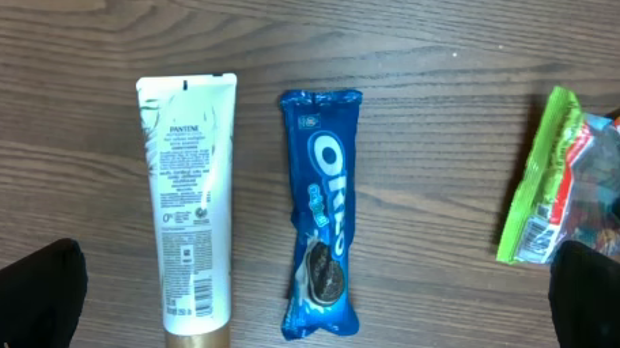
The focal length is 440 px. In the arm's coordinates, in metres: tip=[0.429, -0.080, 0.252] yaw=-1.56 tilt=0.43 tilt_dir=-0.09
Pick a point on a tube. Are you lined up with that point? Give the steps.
Tube: pixel (188, 102)
Going straight down, the gripper lands at: (296, 145)
Gap right in the image ≈ -0.083 m
Gap up in the image ≈ 0.031 m
Image right, in the arm's axes = (cos(yaw), sin(yaw)) = (cos(-1.56), sin(-1.56)) = (0.011, -1.000)
Image up, in the arm's axes = (-sin(yaw), cos(yaw)) = (1.000, 0.011)
Move = gap right × image right + gap up × image up = -0.083 × (0.011, -1.000) + 0.031 × (1.000, 0.011) = (0.030, 0.083) m
Target = tip + move = (0.429, -0.080) + (0.030, 0.083) = (0.459, 0.003) m
Distance to move = √(0.030² + 0.083²) = 0.088 m
Lined up (within 0.02 m)? 0.088 ≥ 0.02, so no
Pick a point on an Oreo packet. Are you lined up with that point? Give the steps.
Oreo packet: pixel (320, 114)
Going straight down, the gripper lands at: (296, 145)
Gap right in the image ≈ 0.017 m
Gap up in the image ≈ 0.023 m
Image right, in the arm's axes = (cos(yaw), sin(yaw)) = (cos(-1.56), sin(-1.56)) = (0.011, -1.000)
Image up, in the arm's axes = (-sin(yaw), cos(yaw)) = (1.000, 0.011)
Move = gap right × image right + gap up × image up = 0.017 × (0.011, -1.000) + 0.023 × (1.000, 0.011) = (0.023, -0.017) m
Target = tip + move = (0.429, -0.080) + (0.023, -0.017) = (0.452, -0.097) m
Distance to move = √(0.023² + (-0.017)²) = 0.029 m
Lined up (within 0.02 m)? 0.029 ≥ 0.02, so no
